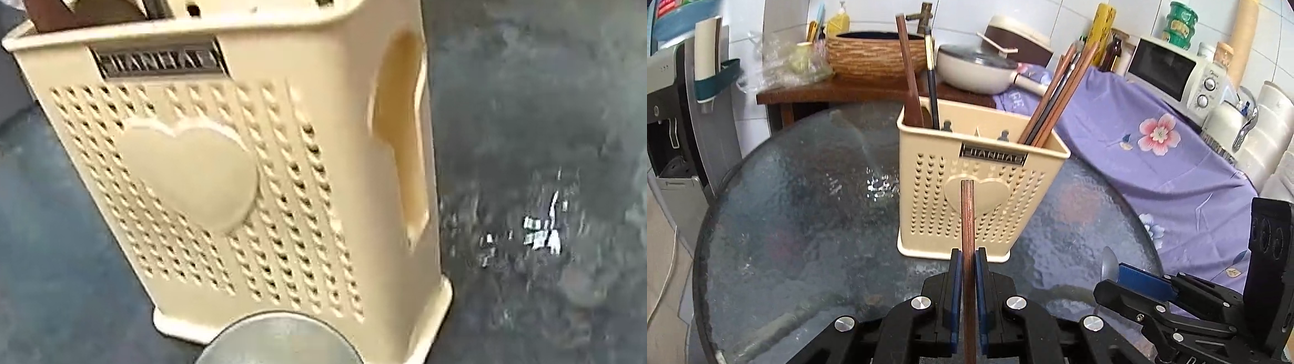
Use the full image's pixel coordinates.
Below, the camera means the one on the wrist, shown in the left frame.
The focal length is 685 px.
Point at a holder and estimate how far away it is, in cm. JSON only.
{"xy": [242, 159], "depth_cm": 21.6}
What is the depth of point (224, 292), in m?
0.281
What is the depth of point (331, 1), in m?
0.236
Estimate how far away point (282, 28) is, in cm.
17.5
